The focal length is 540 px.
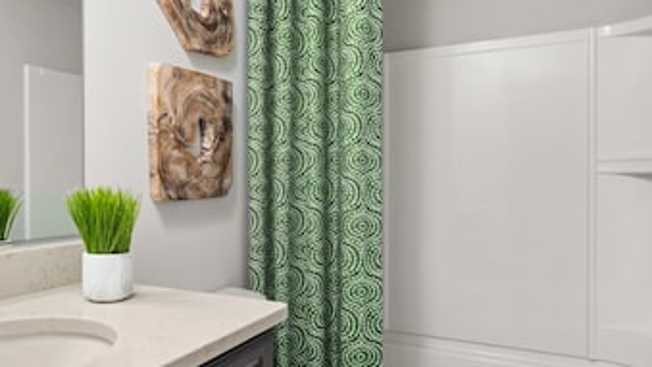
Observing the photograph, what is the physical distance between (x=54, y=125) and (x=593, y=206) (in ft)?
6.90

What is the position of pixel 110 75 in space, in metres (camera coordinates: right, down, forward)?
(-0.60, -0.30, 1.41)

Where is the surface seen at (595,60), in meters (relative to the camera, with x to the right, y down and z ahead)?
(1.09, -0.51, 2.37)

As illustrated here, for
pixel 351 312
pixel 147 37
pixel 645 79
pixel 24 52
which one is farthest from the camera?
pixel 645 79

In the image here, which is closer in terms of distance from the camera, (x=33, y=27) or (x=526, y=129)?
(x=33, y=27)

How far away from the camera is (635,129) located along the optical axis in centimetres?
233

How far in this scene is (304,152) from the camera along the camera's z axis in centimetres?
201

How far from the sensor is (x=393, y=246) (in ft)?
8.82

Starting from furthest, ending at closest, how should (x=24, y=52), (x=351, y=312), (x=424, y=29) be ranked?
(x=424, y=29)
(x=351, y=312)
(x=24, y=52)

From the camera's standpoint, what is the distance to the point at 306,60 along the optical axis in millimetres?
1998

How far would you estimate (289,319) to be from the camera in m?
2.04

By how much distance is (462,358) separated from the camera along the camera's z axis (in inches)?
98.8

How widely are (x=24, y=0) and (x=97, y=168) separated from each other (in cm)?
45

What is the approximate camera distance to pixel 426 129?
261 centimetres

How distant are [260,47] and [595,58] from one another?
1401mm

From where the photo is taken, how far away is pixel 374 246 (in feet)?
6.38

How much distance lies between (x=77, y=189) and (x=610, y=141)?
2.08 metres

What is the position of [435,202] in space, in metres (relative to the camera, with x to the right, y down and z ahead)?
(0.50, 0.09, 2.61)

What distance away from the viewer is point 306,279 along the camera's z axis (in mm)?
2009

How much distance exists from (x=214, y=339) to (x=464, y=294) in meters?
1.87

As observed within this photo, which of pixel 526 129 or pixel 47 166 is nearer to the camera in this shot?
pixel 47 166

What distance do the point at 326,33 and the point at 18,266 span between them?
134 centimetres

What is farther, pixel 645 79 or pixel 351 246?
pixel 645 79
